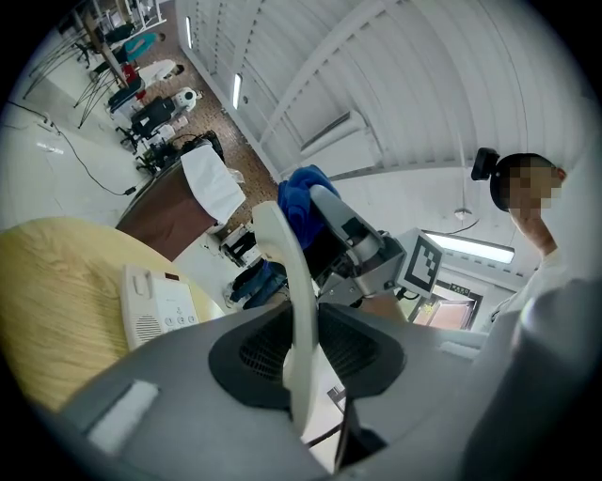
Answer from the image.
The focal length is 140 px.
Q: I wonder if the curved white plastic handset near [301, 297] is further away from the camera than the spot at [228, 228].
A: Nope
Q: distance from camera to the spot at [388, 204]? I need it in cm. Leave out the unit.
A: 223.7
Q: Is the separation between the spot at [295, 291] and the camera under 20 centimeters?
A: Yep
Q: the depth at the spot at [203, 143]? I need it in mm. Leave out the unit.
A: 991
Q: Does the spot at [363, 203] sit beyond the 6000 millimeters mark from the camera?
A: Nope
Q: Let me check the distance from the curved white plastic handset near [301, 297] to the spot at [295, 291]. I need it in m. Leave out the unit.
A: 0.006
